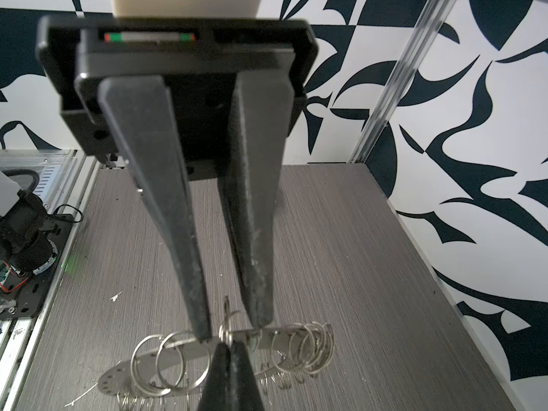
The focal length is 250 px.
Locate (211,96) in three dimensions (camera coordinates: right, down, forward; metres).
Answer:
(-0.024, -0.038, 0.089)

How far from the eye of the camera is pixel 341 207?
627 millimetres

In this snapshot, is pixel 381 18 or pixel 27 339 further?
pixel 381 18

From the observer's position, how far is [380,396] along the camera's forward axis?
1.265 ft

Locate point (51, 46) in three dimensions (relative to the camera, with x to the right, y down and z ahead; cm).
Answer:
(-7.2, -4.9, 6.9)

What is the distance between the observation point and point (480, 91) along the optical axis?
20.21 inches

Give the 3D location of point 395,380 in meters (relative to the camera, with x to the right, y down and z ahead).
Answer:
(0.180, 0.250, 0.406)

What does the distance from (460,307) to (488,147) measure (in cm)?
27.8

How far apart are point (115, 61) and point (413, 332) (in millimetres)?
543

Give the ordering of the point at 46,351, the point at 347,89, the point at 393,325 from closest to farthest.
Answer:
1. the point at 46,351
2. the point at 393,325
3. the point at 347,89

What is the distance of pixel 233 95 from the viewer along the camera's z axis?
9.2 centimetres

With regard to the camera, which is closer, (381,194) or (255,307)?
(255,307)

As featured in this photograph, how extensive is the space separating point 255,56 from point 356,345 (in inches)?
17.63

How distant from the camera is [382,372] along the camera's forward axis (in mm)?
409

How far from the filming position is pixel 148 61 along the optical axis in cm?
7.5

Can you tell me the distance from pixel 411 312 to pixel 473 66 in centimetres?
42.8

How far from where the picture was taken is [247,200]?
3.25 inches

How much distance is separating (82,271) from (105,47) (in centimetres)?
46.6

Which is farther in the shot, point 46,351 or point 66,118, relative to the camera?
point 46,351

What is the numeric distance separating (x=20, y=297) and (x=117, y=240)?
0.170 m

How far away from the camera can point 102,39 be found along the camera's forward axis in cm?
7.4

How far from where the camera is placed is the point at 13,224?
0.937 feet

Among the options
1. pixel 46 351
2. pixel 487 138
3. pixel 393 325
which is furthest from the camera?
pixel 487 138
